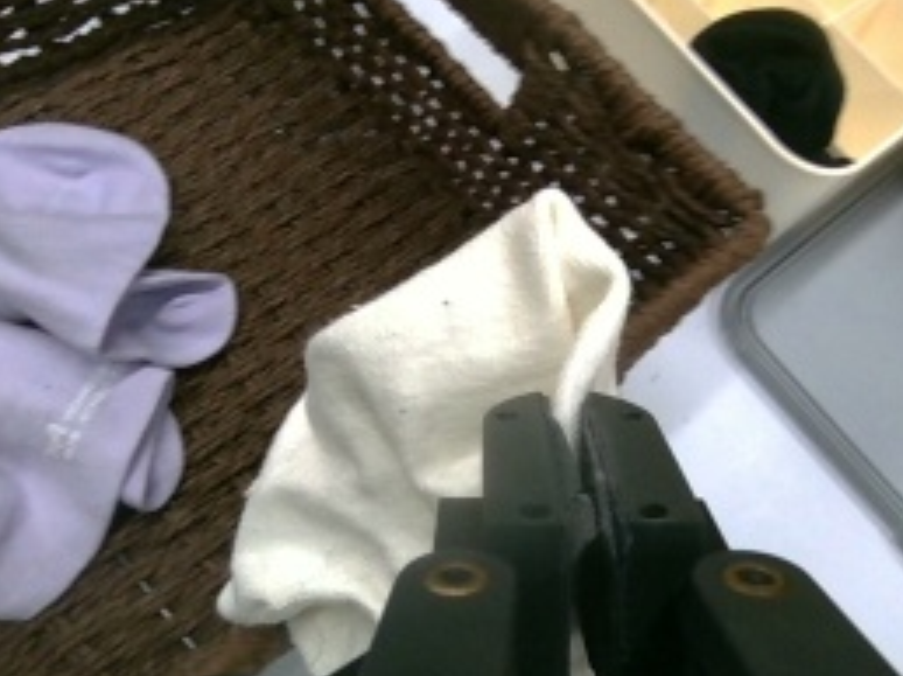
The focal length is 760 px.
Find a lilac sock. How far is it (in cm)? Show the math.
Pixel: (61, 418)
Edges: (29, 330), (29, 614)
Span in the image = 614 - 330 = 284 px
Physical span ~ 9.2 cm
Distance = focal length * physical span / span in the image = 760 * 9.2 / 284 = 24.6 cm
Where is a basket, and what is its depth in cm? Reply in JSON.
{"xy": [334, 141], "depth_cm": 32.7}
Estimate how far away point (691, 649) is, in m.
0.072
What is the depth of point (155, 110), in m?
0.315
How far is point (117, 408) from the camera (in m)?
0.250
